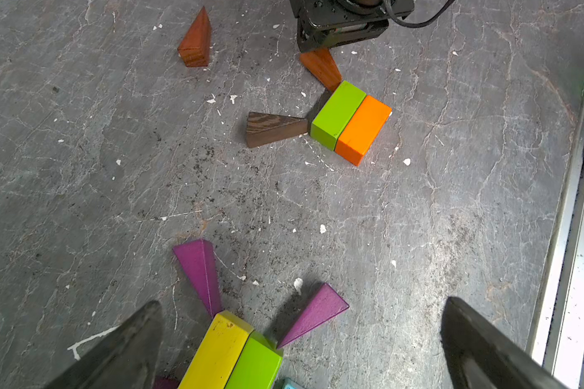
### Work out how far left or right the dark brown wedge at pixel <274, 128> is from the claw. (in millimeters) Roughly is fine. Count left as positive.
+29

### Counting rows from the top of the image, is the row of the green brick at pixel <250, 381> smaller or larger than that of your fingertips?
Larger

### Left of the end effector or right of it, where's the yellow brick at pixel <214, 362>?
left

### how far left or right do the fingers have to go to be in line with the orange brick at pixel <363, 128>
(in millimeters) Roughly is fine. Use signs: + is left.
-59

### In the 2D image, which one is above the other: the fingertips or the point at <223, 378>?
The fingertips

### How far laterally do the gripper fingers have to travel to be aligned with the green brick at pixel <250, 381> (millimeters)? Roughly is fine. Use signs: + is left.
+38

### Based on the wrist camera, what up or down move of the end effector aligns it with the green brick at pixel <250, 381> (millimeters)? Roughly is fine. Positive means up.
-136

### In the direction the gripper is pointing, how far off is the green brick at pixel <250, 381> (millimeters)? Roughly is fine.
50

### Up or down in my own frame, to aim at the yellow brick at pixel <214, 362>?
down

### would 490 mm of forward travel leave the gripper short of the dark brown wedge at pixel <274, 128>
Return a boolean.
False

